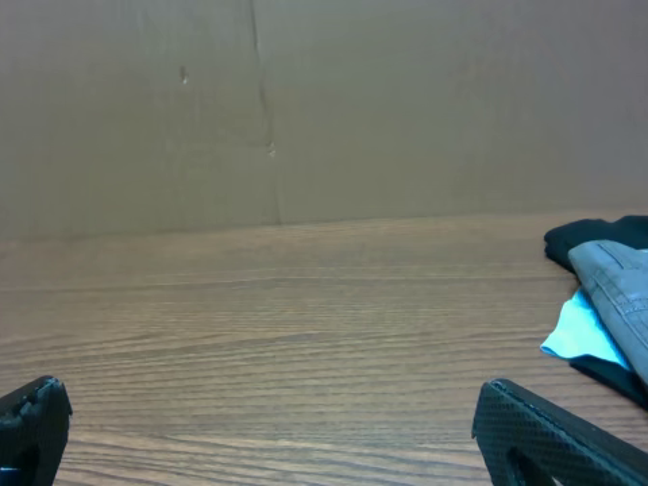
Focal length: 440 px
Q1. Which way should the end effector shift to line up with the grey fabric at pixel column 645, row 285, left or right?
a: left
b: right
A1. b: right

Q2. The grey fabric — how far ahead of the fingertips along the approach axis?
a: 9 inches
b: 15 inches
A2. a: 9 inches

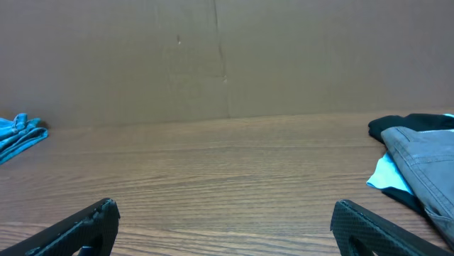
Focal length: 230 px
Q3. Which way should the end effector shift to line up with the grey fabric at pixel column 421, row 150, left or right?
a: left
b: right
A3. b: right

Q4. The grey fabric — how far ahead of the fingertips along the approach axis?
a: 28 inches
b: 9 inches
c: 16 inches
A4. b: 9 inches

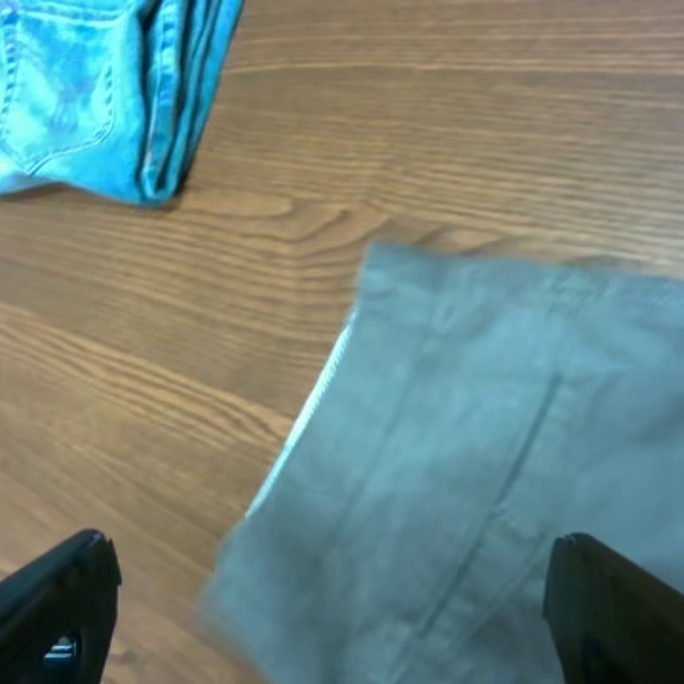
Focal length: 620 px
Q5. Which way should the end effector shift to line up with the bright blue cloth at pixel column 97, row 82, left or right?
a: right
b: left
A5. b: left

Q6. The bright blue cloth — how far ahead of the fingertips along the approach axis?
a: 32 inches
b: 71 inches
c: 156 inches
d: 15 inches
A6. d: 15 inches

